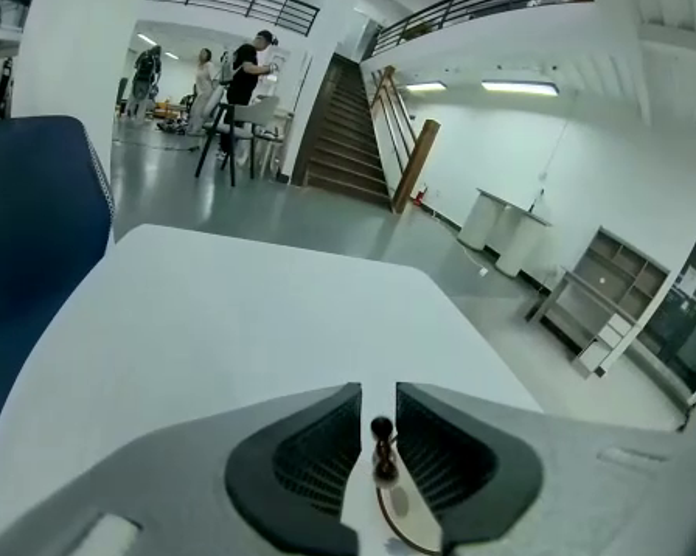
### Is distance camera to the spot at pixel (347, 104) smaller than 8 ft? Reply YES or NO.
NO

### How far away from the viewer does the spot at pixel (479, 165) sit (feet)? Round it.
approx. 10 ft

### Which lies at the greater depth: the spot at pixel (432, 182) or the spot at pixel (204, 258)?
the spot at pixel (432, 182)

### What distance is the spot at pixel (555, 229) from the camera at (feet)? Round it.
approx. 7 ft

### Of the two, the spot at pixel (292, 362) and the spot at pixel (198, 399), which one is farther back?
the spot at pixel (292, 362)

